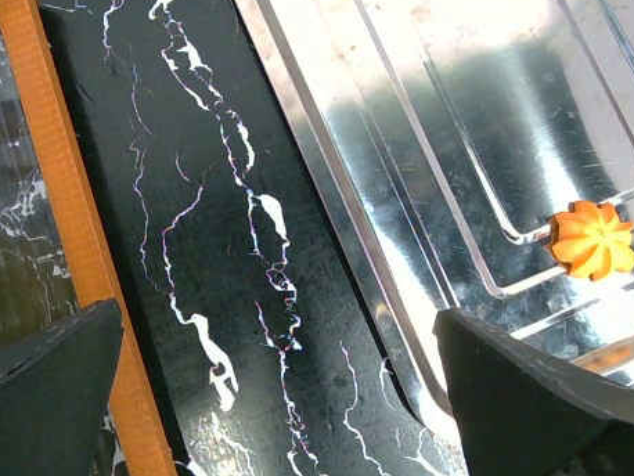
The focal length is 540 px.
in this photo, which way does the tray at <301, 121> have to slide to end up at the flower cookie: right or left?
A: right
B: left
A
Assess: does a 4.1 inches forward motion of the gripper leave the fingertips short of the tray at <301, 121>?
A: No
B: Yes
B
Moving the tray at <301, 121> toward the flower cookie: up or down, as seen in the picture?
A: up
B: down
B
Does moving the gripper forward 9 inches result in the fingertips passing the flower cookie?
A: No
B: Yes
B
